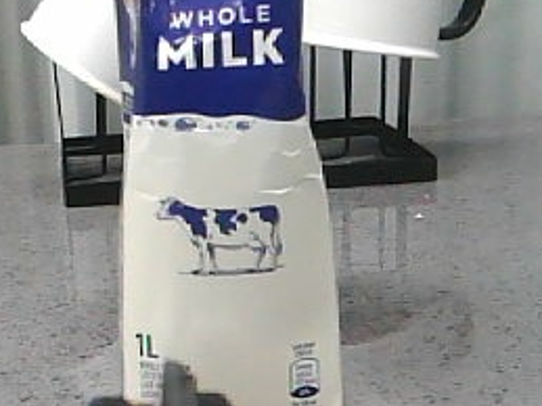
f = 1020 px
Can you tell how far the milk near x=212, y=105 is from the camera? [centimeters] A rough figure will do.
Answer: 30
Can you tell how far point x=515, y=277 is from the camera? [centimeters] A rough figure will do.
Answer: 48
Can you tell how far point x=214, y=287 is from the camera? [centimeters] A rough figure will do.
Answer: 32
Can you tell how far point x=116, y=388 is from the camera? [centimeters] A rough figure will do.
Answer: 38
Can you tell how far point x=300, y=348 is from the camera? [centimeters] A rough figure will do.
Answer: 34
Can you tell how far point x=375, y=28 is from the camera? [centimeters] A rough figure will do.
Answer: 57
